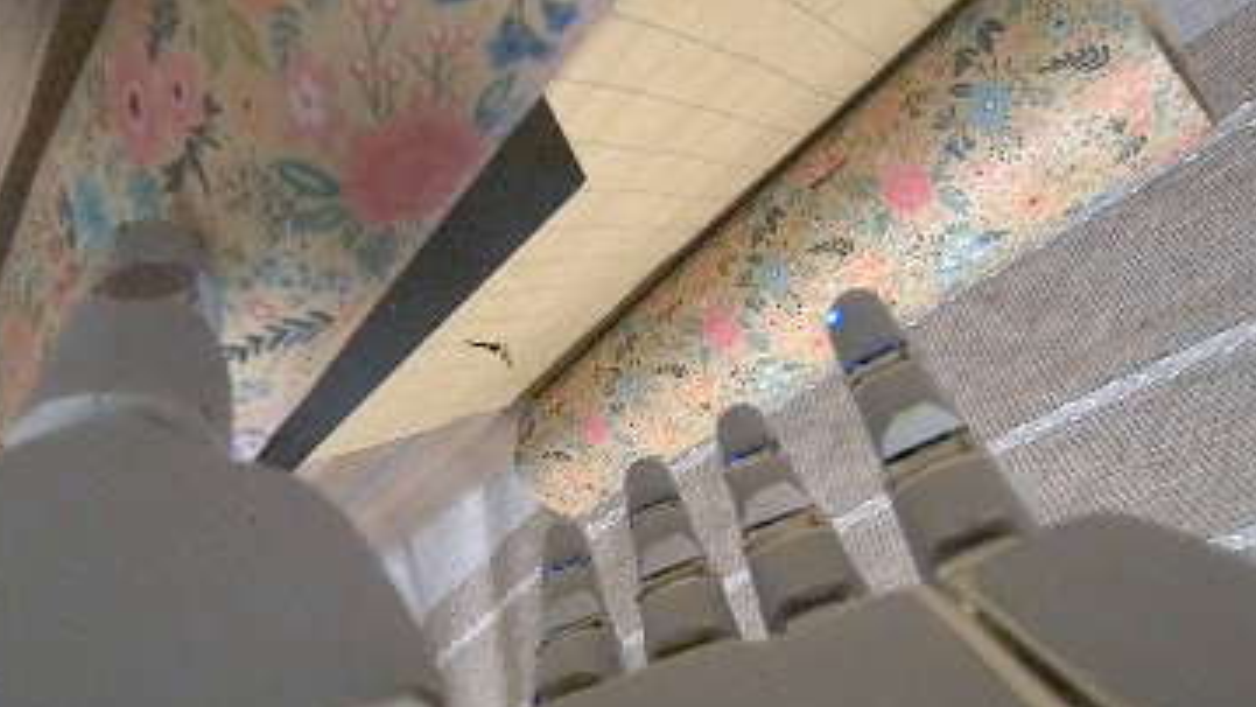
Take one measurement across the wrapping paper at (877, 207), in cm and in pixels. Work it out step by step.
True size ≈ 44.4 cm
Edges: (519, 457), (1139, 25)
Size in pixels = √((1139 − 519)² + (457 − 25)²) = 756 px
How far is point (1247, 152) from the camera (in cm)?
46.5
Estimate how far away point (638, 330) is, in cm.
54.3
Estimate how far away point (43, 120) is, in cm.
17.8
